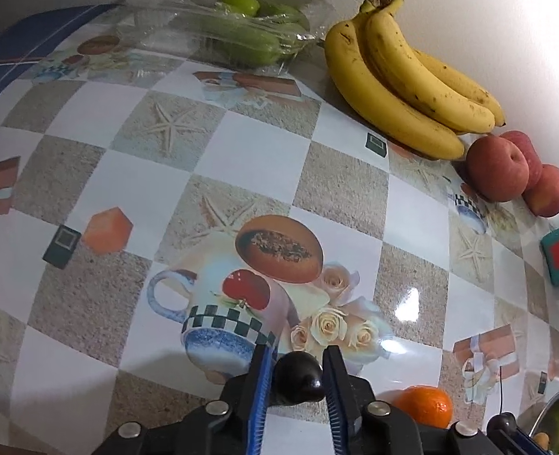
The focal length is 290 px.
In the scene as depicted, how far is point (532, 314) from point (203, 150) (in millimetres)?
354

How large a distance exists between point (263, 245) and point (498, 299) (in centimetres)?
22.0

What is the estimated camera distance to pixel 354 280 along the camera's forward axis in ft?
0.57

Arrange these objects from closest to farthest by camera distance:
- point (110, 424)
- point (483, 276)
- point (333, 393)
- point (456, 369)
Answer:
point (333, 393)
point (110, 424)
point (456, 369)
point (483, 276)

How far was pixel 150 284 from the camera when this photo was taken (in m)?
0.14

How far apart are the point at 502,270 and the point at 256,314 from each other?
0.24m

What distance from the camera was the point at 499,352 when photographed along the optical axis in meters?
0.18

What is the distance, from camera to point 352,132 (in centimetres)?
23.3

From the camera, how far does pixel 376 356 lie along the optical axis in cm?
15.8

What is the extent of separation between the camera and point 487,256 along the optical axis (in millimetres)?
223

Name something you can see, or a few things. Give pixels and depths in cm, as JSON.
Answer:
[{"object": "cherry", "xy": [296, 377], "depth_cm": 11.1}]

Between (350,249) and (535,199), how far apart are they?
1.084 ft

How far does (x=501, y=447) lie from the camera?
0.10m

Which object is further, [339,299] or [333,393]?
[339,299]

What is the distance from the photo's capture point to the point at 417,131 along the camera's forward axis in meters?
0.23

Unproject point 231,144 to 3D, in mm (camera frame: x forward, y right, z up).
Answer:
(195, -33, 58)

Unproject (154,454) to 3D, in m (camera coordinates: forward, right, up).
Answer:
(0.054, -0.035, -0.058)

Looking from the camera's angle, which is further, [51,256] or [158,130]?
[158,130]
